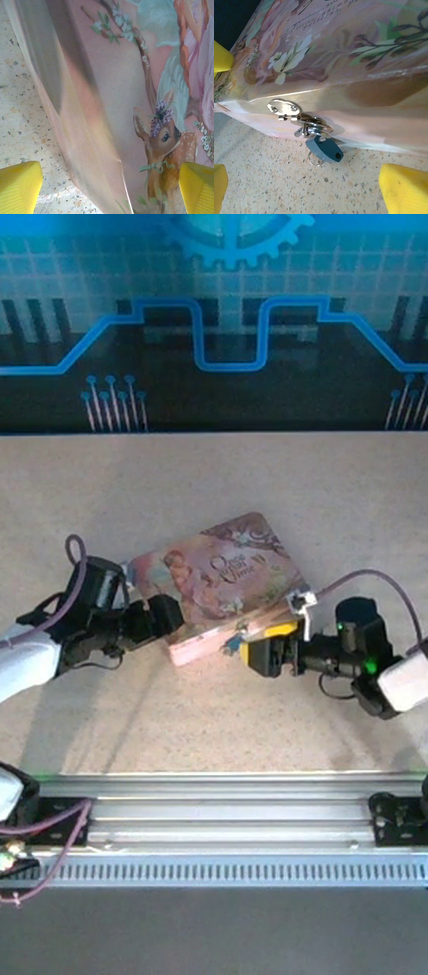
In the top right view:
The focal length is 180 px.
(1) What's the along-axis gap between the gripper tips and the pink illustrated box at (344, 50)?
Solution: 0.5 centimeters from the fingertips.
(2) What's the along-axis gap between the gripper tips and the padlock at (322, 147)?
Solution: 3.2 centimeters from the fingertips.
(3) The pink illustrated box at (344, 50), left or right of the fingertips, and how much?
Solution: Close to 1.6 centimeters to the right.
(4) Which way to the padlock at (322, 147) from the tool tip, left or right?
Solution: Going by the photo, right.
